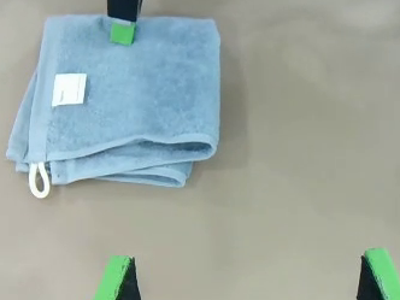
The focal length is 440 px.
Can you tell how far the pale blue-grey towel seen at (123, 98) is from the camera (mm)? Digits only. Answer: 408
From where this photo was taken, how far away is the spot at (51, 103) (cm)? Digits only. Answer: 41.0
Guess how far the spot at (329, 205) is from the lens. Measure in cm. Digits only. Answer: 38.5
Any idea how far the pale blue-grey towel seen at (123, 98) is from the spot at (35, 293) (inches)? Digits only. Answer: 7.7
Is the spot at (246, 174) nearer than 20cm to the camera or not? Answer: no
